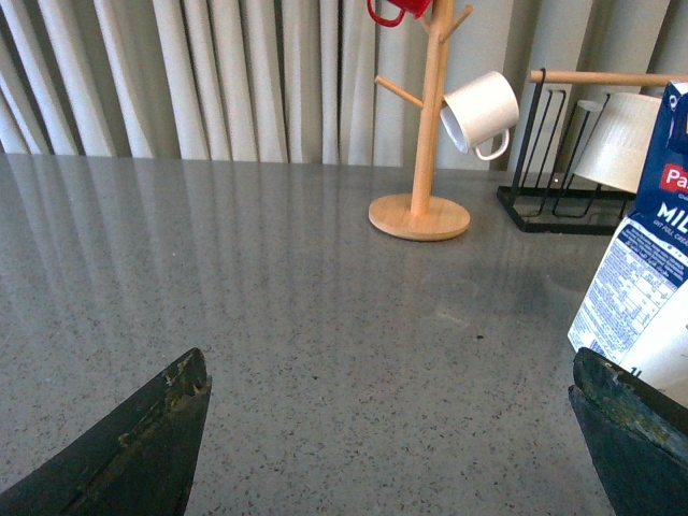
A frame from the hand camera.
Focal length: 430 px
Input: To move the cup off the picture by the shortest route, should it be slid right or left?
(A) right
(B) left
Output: A
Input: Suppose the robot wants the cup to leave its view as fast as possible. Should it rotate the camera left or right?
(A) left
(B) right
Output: A
